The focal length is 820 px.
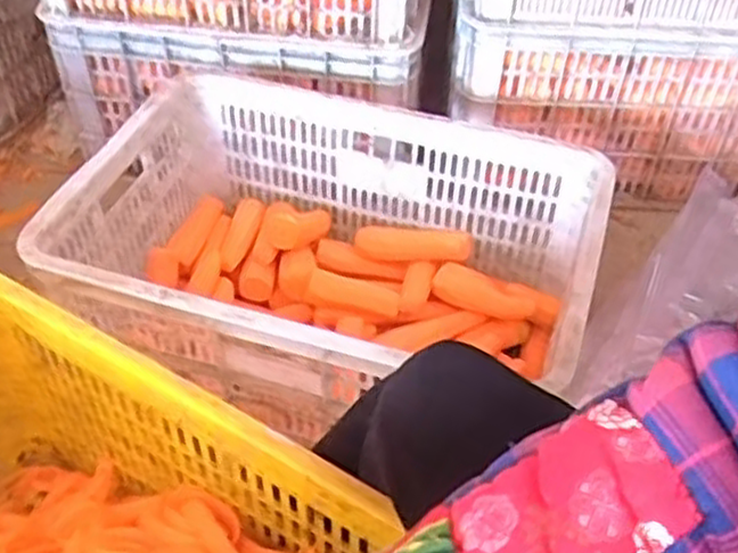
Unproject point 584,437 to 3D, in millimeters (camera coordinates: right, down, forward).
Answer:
(79, 59, 301)

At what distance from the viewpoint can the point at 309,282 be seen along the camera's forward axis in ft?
3.24

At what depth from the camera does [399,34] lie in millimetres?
1052

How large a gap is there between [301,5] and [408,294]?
0.39 m

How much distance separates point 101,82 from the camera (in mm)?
1166

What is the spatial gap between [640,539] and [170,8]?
0.97 meters

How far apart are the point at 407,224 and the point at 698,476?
2.573 feet

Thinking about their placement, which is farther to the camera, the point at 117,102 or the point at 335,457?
the point at 117,102

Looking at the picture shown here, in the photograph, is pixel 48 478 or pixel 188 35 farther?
pixel 188 35

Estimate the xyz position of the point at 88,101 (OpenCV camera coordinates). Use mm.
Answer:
(-406, -253, 1195)

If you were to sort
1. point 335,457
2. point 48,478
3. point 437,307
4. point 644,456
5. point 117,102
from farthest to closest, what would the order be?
point 117,102
point 437,307
point 48,478
point 335,457
point 644,456

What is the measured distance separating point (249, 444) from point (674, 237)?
62.8cm

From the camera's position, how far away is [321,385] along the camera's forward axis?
0.78 meters

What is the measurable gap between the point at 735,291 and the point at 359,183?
0.47 metres

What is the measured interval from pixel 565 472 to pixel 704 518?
0.05 m

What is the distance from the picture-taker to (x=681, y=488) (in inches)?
10.96

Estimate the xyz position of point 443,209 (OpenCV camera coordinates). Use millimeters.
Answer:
(91, -82, 1010)

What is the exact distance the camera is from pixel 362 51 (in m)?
1.07

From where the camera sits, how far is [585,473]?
0.29m

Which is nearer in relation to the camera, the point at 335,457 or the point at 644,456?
the point at 644,456

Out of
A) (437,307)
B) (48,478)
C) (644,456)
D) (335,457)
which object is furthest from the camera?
(437,307)

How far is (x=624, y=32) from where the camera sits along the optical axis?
1.06m

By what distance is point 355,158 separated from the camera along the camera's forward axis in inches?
39.52
